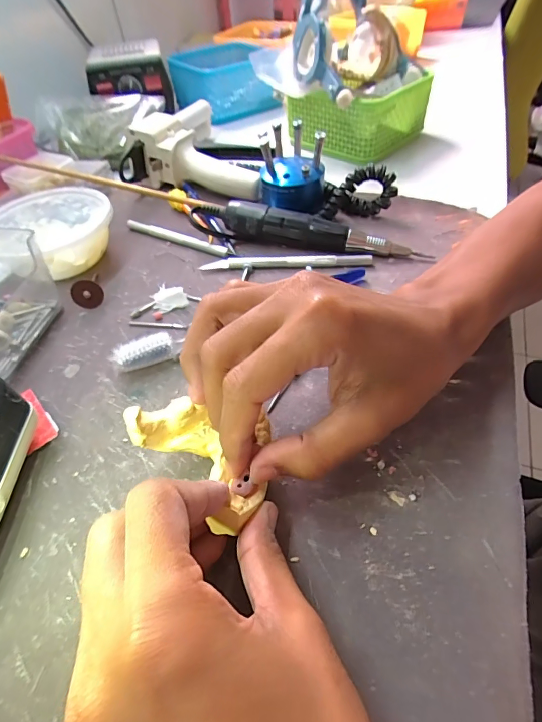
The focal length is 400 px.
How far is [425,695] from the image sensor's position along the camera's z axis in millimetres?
148

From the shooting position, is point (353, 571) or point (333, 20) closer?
point (353, 571)

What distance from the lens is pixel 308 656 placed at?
121 mm

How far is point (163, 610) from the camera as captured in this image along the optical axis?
10.1 centimetres

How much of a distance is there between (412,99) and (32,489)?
0.504m

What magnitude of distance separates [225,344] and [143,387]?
103 millimetres

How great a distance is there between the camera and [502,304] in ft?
0.747

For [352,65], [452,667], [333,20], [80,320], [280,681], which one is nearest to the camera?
[280,681]

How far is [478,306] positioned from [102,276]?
286 millimetres

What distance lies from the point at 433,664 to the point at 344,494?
73mm

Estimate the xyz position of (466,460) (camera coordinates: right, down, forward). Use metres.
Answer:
(0.102, 0.052, 0.208)

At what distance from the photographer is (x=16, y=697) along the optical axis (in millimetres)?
155

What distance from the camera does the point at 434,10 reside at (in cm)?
77.2

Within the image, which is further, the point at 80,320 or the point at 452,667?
the point at 80,320

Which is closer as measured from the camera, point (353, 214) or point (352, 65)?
point (353, 214)

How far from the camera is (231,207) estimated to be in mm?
341

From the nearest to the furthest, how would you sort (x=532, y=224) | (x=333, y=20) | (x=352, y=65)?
(x=532, y=224) → (x=352, y=65) → (x=333, y=20)

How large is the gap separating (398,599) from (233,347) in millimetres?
128

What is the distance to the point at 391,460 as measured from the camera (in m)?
0.209

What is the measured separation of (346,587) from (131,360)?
0.174 meters

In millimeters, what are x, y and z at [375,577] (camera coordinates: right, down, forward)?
(46, 95, 174)

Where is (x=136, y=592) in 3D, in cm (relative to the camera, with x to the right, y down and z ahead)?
(-3.6, 6.2, 10.6)

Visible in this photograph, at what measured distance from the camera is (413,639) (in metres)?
0.159
